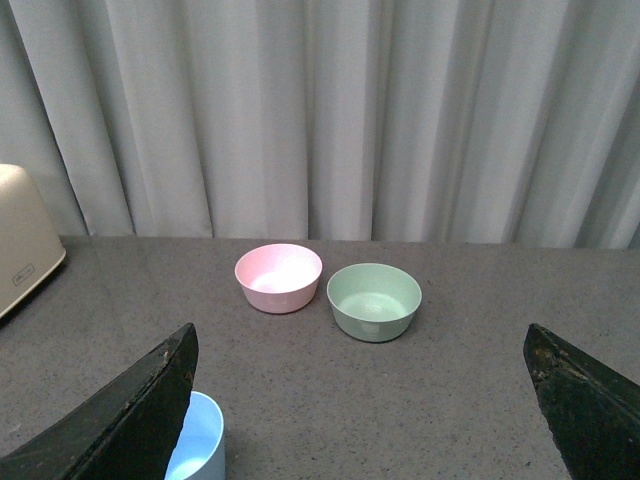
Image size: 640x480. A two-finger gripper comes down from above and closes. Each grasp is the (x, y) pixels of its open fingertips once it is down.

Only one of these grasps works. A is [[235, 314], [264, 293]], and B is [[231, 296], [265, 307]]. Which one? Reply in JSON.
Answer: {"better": "A", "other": "finger_hits_object"}

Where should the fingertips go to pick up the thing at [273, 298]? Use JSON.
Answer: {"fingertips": [[226, 295], [258, 287]]}

